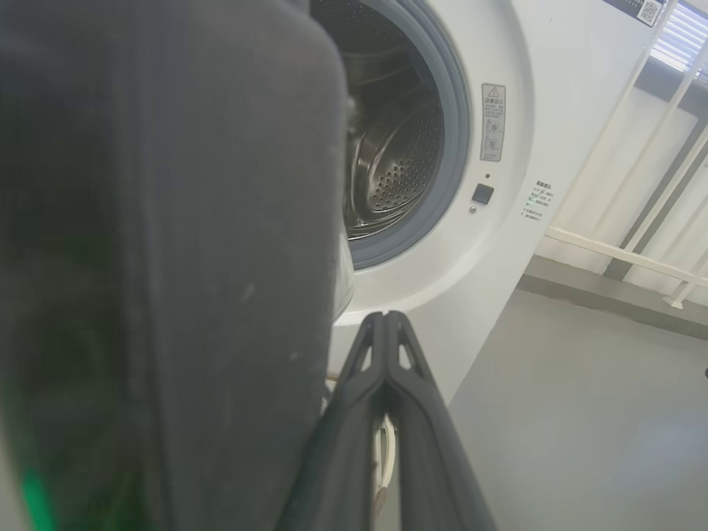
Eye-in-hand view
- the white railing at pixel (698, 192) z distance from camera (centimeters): 112.0
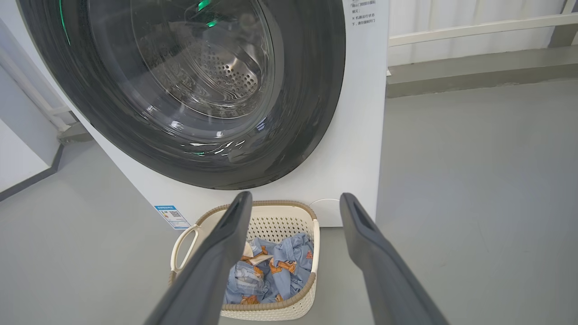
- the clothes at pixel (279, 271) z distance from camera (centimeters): 42.6
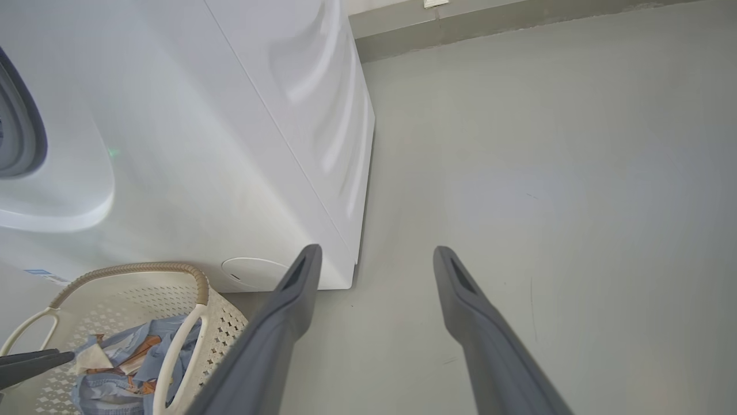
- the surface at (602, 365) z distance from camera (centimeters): 29.0
